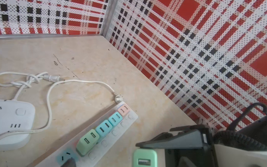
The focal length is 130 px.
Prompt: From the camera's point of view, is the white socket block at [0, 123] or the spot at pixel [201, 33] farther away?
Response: spot at pixel [201, 33]

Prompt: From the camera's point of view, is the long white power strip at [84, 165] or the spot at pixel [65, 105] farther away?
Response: spot at pixel [65, 105]

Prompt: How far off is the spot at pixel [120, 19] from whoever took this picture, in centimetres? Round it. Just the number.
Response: 78

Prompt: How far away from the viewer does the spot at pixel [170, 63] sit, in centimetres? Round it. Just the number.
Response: 70

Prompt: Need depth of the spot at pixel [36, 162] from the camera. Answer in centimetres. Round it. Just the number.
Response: 25

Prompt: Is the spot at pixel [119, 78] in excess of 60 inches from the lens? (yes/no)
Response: no

